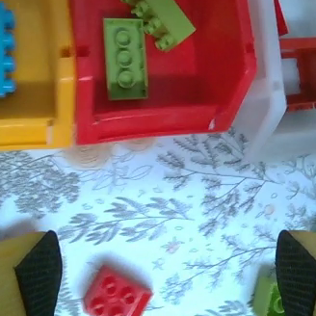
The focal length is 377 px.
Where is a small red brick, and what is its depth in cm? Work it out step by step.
Location: (118, 297)
Edges: (89, 285), (142, 312)
Size in the image = √((142 − 89)² + (312 − 285)²) = 59 px
Actual size ≈ 4.5 cm
Depth = focal length × actual size / size in the image = 377 × 4.5 / 59 = 28.8 cm
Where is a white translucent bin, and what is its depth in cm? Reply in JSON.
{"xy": [312, 144], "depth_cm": 31.6}
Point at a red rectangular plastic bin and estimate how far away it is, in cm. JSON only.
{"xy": [158, 121], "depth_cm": 27.1}
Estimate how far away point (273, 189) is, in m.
0.342
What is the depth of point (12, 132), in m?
0.241
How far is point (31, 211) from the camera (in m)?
0.278
